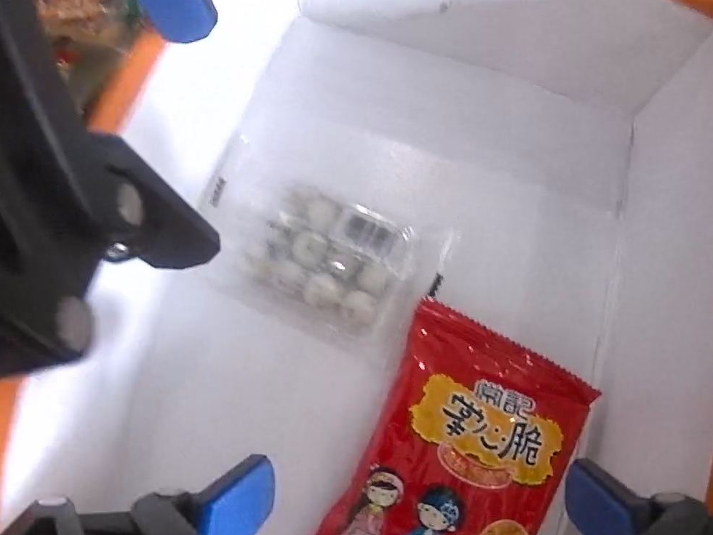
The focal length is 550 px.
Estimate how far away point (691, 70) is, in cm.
22.0
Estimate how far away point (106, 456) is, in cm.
20.2
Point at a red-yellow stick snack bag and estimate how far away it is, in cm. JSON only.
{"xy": [447, 499], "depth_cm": 21.2}
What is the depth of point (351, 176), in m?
0.255
